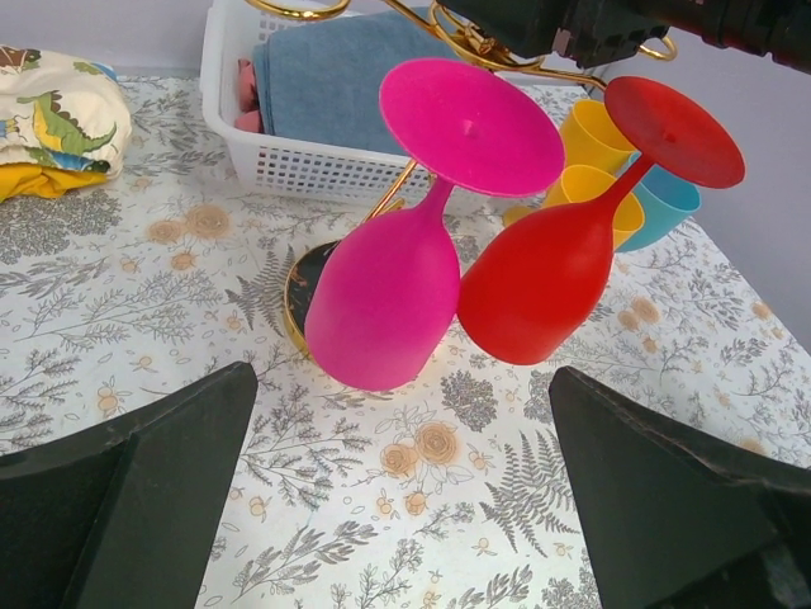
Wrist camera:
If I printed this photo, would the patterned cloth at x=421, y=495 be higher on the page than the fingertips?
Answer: No.
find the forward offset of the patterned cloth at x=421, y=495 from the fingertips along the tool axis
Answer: Around 2.5 in forward.
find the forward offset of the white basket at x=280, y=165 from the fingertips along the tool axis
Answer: Around 12.8 in forward.
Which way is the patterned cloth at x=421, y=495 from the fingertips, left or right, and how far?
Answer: Around 0.6 in right.
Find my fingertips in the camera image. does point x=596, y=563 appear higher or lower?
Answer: In the camera image, point x=596, y=563 appears lower than the fingertips.
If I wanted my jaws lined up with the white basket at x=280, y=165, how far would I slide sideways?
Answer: Best guess: 4.6 in left.
